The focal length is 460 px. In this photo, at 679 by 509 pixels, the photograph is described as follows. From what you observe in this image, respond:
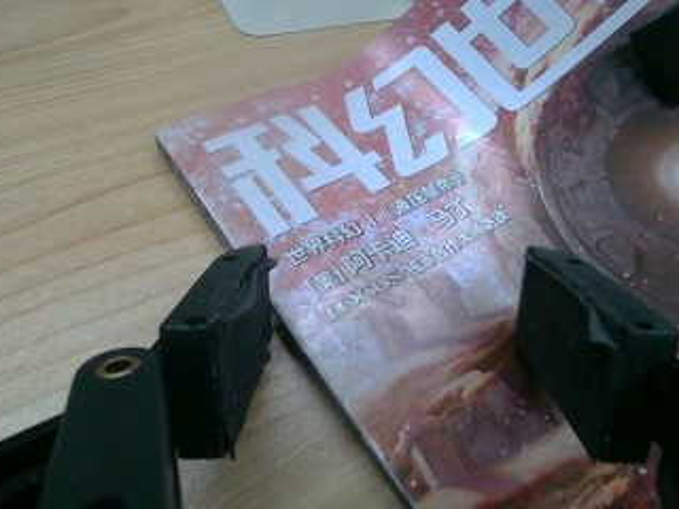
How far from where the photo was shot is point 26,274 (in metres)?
0.111

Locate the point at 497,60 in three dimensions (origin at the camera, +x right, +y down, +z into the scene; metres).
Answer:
(0.052, -0.063, 0.148)

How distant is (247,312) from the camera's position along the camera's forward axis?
7.8cm

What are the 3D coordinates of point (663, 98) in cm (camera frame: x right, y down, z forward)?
(9.8, -4.7, 13.5)

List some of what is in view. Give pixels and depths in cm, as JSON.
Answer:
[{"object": "magazine", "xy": [495, 213], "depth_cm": 11.6}]

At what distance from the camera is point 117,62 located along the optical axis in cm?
16.3

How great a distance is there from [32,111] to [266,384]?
0.117m

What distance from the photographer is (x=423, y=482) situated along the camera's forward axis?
86 mm

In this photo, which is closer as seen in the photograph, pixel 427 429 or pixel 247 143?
pixel 427 429

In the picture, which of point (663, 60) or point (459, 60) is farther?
point (459, 60)

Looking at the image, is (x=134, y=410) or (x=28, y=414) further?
(x=28, y=414)

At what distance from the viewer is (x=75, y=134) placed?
0.460 feet

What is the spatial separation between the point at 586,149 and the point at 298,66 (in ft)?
0.342

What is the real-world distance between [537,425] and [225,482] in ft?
0.195

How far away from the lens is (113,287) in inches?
4.38

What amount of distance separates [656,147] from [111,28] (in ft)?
0.634

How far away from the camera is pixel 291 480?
0.089m

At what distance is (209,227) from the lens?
124 millimetres
